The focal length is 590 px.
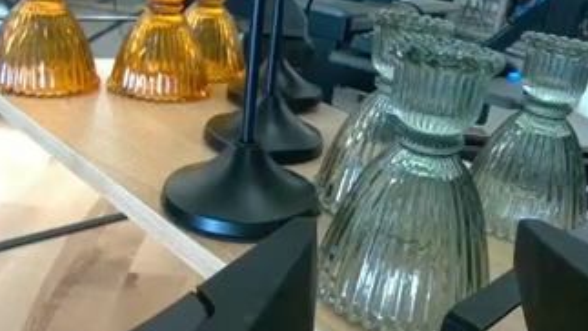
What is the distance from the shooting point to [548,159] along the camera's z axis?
0.275 meters

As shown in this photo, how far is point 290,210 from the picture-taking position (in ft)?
0.964

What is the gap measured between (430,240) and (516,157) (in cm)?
8.5

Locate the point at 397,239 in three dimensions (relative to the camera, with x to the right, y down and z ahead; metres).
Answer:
(0.040, 0.028, 0.220)

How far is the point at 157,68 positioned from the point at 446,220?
12.38 inches

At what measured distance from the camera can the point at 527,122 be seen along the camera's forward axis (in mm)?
289

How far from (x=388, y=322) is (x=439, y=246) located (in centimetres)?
3.4

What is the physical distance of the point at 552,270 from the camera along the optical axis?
8.6 cm

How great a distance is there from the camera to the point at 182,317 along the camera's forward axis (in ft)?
0.232

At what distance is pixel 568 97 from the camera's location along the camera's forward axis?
0.274m

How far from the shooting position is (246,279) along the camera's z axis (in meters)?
0.081

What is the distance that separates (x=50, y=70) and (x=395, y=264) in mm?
334

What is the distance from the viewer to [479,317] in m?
0.167

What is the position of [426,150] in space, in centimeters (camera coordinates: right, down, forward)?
(5.1, -0.6, 22.1)

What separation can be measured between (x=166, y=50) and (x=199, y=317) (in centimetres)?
42.7

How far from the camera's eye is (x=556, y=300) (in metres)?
0.085

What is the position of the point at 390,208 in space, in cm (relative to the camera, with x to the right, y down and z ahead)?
(3.7, 1.6, 22.3)
